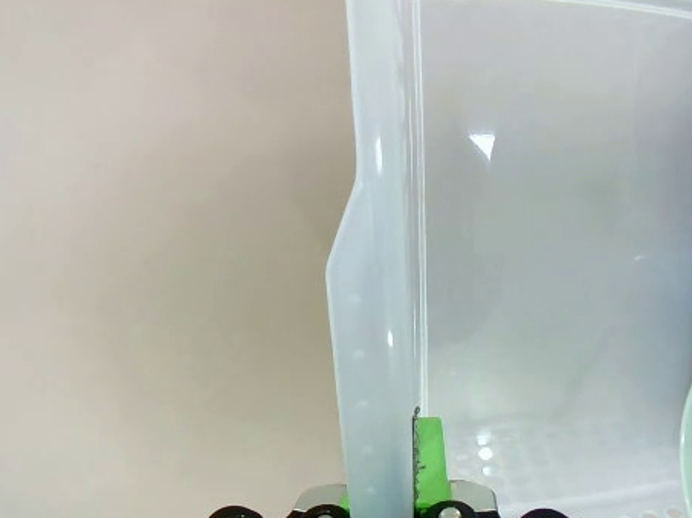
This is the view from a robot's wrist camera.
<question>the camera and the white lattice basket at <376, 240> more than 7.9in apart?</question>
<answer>nope</answer>
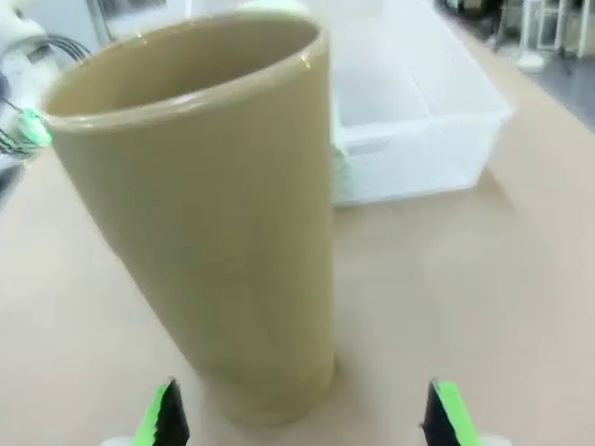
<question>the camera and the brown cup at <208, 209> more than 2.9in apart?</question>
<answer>yep</answer>
